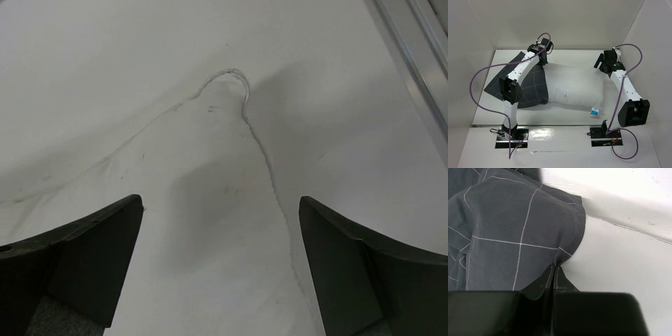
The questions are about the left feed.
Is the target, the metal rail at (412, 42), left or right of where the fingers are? The side of the gripper that the metal rail at (412, 42) is on is the right.
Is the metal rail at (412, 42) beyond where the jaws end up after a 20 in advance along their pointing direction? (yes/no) No.
